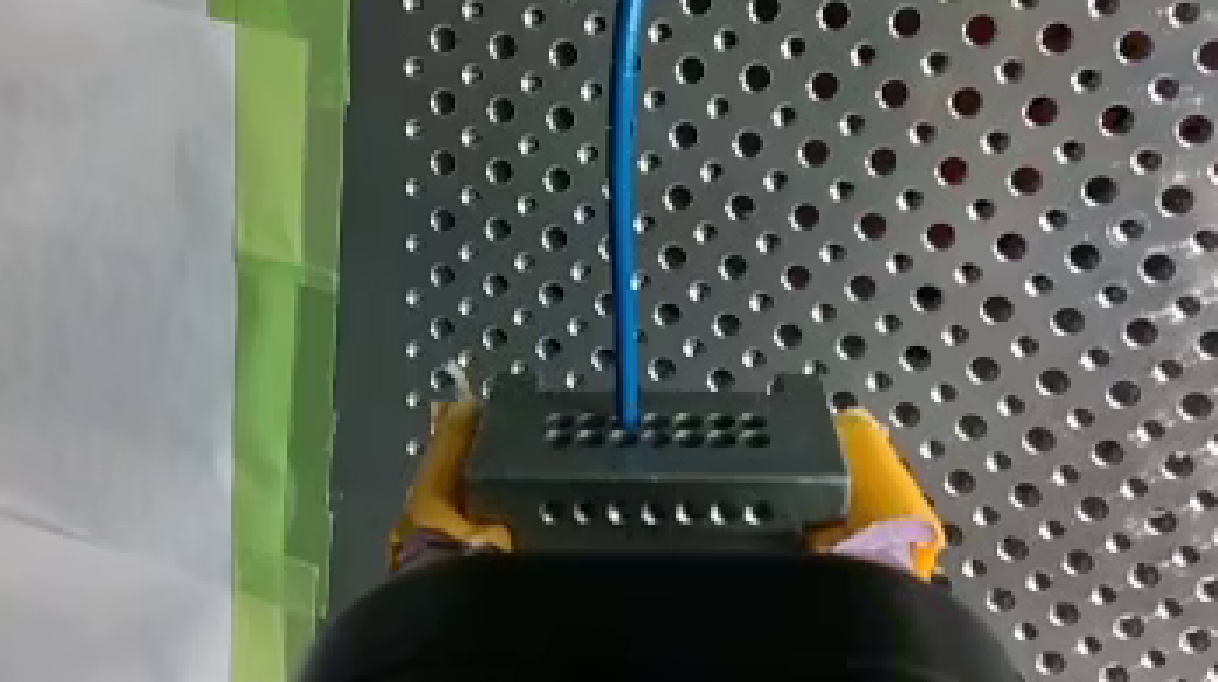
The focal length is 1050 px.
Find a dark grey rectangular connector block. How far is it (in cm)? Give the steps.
Location: (722, 480)
Opposite edges: (470, 463), (841, 463)
Apparent span = 841 - 470 = 371 px
Real span ≈ 4.0 cm
Depth = focal length * real span / apparent span = 1050 * 4.0 / 371 = 11.3 cm
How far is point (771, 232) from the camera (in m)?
0.327
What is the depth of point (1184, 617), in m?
0.336
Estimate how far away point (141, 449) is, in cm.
43.3
